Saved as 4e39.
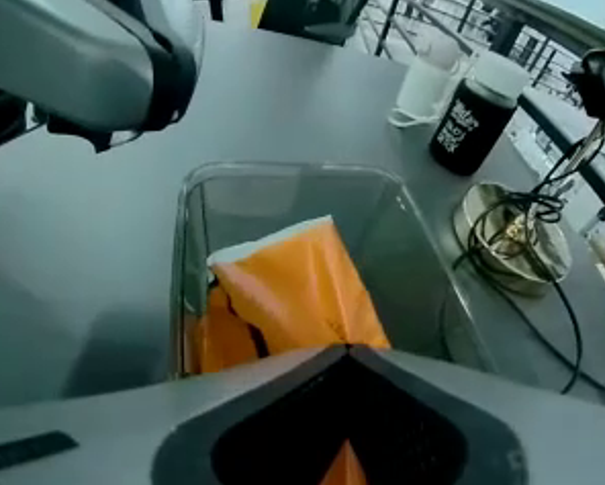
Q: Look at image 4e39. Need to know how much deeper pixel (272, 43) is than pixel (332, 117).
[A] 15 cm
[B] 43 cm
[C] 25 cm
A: [A] 15 cm
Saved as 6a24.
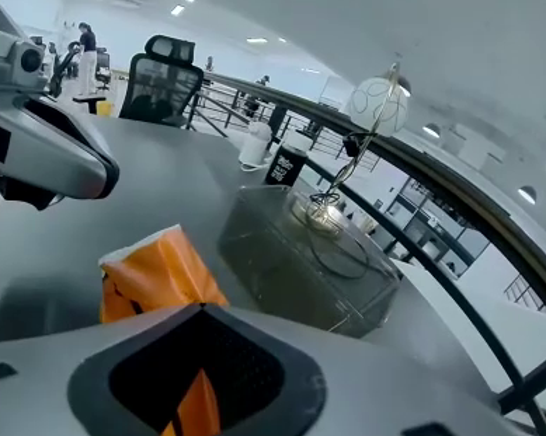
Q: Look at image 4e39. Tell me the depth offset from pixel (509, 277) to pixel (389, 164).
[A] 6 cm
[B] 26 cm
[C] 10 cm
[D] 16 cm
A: [C] 10 cm
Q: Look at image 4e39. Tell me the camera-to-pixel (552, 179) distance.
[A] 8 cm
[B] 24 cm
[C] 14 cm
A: [B] 24 cm
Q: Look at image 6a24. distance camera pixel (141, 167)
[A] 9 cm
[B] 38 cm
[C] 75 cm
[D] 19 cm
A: [B] 38 cm
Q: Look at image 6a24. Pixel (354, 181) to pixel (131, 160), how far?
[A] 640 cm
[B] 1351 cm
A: [A] 640 cm
